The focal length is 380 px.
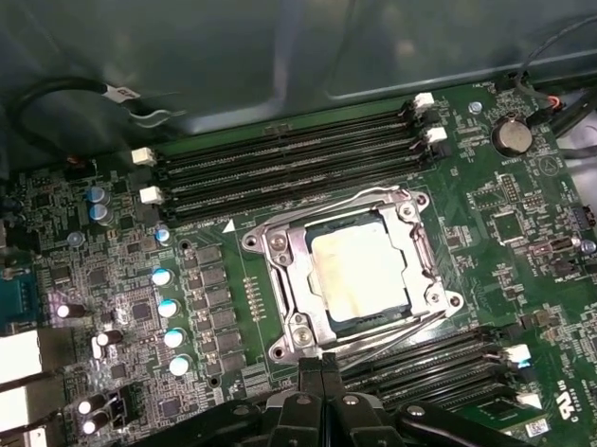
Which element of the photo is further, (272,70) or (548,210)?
(548,210)

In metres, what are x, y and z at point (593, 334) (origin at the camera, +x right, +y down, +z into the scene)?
(0.158, 0.060, 0.200)

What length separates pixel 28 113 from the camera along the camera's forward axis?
14.6 centimetres

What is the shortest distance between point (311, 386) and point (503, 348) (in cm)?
10.9

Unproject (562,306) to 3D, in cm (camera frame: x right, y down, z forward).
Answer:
(14.2, 4.5, 20.1)

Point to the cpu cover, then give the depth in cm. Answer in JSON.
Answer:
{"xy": [283, 271], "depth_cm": 18.4}

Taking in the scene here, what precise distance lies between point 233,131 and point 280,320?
102mm

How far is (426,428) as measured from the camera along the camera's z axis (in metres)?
0.097

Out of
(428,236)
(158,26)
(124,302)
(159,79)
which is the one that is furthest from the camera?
(428,236)

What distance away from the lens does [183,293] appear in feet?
0.593

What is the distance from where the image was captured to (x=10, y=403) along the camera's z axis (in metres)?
0.138

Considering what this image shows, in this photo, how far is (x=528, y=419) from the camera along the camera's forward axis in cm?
15.5

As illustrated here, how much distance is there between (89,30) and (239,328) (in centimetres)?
13.4

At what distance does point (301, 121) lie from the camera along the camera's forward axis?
20.8cm

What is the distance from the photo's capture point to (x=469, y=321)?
0.635ft

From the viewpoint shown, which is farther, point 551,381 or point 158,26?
point 551,381

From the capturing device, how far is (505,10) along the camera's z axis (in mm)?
171

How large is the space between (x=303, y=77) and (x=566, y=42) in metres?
0.157
